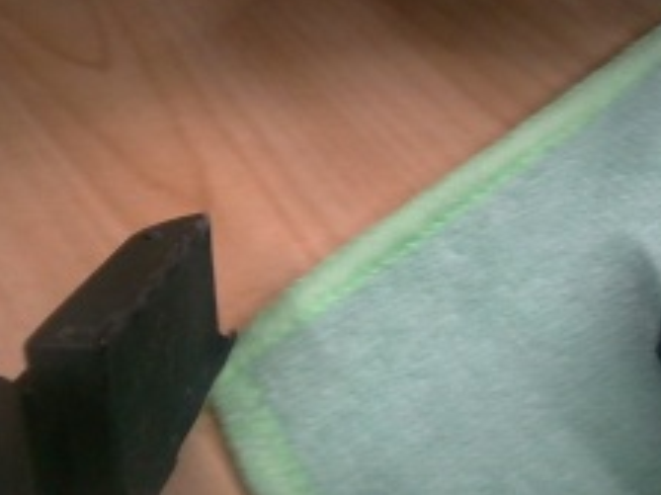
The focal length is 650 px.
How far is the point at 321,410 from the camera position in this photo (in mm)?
102

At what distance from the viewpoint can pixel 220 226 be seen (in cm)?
11.7

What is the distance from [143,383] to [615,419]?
0.071 meters

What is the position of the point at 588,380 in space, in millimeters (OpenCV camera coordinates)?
(42, 22, 102)

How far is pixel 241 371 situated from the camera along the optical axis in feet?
0.347

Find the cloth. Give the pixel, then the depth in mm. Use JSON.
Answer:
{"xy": [588, 309], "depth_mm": 106}

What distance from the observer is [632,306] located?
0.348ft

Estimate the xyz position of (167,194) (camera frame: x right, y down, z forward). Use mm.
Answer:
(-30, -10, 121)

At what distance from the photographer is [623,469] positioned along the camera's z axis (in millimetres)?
96

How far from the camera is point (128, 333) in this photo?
67 mm

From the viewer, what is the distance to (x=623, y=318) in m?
0.105

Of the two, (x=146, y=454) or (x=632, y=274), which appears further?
(x=632, y=274)

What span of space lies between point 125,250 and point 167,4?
0.081 m

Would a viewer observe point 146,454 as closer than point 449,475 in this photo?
Yes

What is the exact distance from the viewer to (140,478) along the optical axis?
0.069m

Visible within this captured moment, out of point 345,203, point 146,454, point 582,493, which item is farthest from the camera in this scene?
point 345,203

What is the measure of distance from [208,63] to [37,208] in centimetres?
4.4

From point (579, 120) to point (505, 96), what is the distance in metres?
0.015
